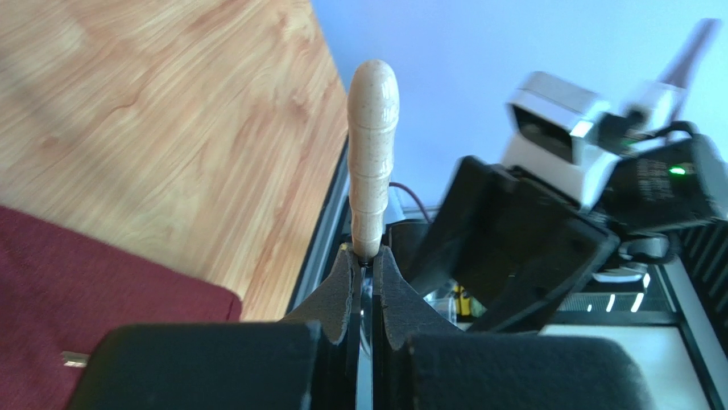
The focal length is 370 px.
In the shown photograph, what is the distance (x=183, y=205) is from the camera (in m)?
0.28

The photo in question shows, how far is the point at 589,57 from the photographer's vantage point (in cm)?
54.6

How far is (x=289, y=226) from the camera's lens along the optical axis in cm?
42.0

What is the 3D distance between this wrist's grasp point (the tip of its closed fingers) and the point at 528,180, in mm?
123

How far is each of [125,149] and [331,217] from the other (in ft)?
1.02

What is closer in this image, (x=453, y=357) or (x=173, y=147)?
(x=453, y=357)

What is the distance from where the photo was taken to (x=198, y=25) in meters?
0.31

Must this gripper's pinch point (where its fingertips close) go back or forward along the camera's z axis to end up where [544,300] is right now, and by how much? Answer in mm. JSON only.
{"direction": "forward", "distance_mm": 48}

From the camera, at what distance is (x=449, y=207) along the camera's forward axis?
23.5 cm

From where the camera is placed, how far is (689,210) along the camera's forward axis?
0.22 meters

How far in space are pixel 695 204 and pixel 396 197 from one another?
24.84 inches

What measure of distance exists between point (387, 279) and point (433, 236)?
0.445ft

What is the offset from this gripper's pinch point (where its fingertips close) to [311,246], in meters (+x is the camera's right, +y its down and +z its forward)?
(-0.072, 0.029, 0.317)

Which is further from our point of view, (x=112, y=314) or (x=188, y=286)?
(x=188, y=286)

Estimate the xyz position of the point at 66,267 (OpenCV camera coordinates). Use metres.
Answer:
(-0.148, 0.029, 0.178)

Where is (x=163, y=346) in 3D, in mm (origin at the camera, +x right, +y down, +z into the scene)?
(-18, 12, 31)

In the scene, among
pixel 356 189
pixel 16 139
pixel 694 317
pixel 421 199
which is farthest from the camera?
pixel 694 317

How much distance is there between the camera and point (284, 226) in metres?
0.41

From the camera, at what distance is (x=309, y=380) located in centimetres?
3.1

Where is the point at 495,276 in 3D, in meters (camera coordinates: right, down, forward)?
(0.084, 0.045, 0.244)

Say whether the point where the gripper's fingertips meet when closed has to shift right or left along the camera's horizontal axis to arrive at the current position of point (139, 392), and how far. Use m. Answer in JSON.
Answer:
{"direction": "left", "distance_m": 0.018}

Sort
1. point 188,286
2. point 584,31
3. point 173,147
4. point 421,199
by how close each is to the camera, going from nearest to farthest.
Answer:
point 188,286
point 173,147
point 584,31
point 421,199

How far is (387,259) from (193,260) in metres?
0.22

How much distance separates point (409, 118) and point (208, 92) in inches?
17.72

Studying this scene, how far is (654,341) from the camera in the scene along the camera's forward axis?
183.4cm

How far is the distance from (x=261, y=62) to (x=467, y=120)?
416 mm
